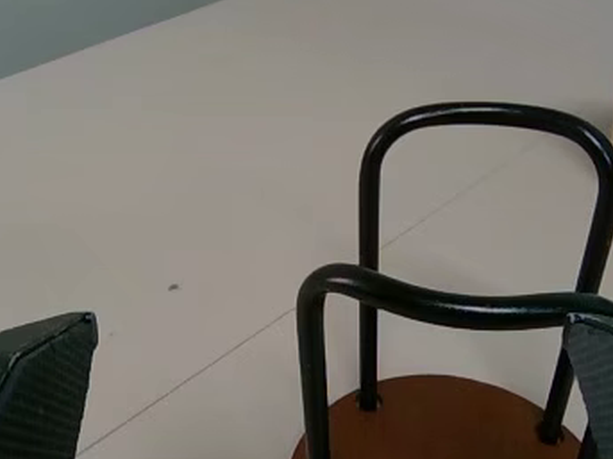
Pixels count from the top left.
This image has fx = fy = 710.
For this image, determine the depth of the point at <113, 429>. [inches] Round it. 11 inches or so.
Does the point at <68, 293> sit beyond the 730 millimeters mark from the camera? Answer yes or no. No
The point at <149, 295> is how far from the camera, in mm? Close to 347 millimeters.
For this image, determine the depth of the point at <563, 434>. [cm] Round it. I'd say 24 centimeters.
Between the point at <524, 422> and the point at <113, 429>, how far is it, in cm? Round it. It comes to 16 centimeters.
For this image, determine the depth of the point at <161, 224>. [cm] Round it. I'd estimate 40 centimeters.
